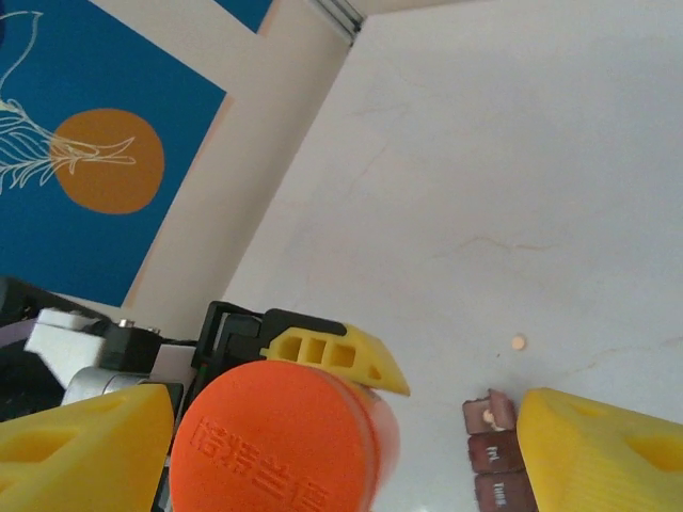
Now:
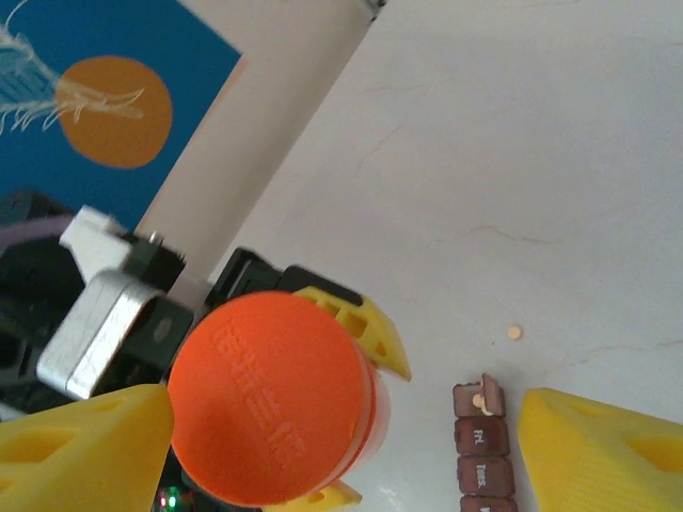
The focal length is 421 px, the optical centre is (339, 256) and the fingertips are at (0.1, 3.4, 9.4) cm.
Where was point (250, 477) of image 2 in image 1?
out of view
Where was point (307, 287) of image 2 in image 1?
[289, 329]
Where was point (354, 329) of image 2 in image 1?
[345, 358]
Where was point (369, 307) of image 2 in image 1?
[355, 334]
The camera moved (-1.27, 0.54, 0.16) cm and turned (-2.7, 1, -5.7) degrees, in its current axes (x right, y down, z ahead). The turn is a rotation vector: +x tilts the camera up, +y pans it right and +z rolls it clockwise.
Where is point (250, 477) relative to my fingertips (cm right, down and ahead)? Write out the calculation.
Same point in image 1: out of view, so can't triangulate
Depth ≈ 9.3 cm
Right of the camera = (x - centre x) * depth / focal length = (250 - 339) * 9.3 / 421 = -2.0 cm
Down from the camera = (y - centre y) * depth / focal length = (477 - 256) * 9.3 / 421 = 4.9 cm
Offset = (right, down, depth) - fingertips = (-2.0, 4.9, 9.3) - (0.1, 3.4, 9.4) = (-2.1, 1.5, -0.1) cm
Between the fingers? maybe
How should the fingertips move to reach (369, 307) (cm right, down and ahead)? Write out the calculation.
Same point in image 1: (355, 334)
Lens distortion: small
With the camera's turn undone = (355, 334) rotated by (2.7, -1, 5.7) degrees = (341, 314)
Disparity in x = 341 - 369 = -28 px
Pixels from centre = 341 - 339 = 2 px
Depth = (focal length * move right - pixels from centre * move ahead) / disparity = (421 * (-1.27) - 2 * 0.16) / (-28) = (-534.67 - 0.32) / (-28) = -534.99 / (-28) = 19.1 cm
Right of the camera = (x - centre x) * depth / focal length = (369 - 339) * 19.1 / 421 = 1.4 cm
Down from the camera = (y - centre y) * depth / focal length = (307 - 256) * 19.1 / 421 = 2.3 cm
Offset = (right, down, depth) - fingertips = (1.4, 2.3, 19.1) - (0.1, 3.4, 9.4) = (1.3, -1.1, 9.7) cm
Between the fingers? no
